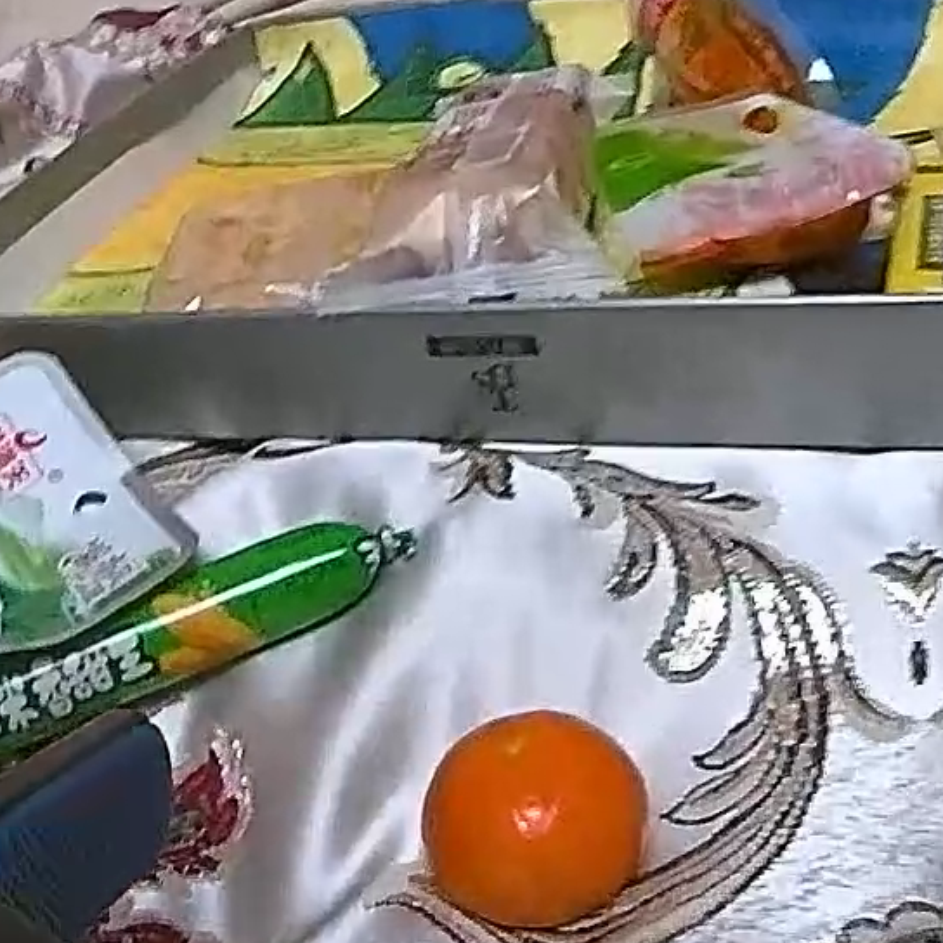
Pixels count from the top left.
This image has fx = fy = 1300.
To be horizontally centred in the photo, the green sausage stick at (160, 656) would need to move right.
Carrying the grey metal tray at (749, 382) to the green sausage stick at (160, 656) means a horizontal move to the left in the frame.
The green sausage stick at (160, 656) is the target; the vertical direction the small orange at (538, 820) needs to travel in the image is up.
